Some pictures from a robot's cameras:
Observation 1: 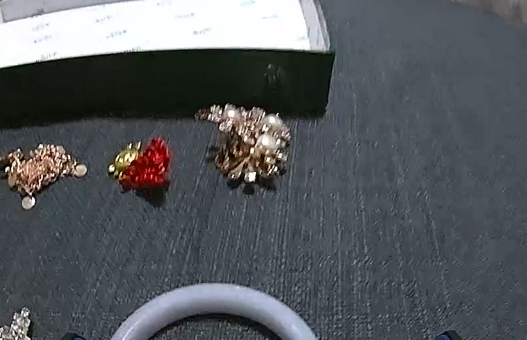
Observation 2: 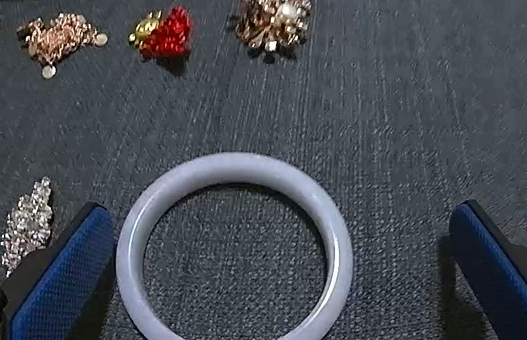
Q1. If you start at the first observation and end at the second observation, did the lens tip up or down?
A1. down

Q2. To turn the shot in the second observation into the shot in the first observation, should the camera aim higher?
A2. yes

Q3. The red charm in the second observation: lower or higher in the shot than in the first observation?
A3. higher

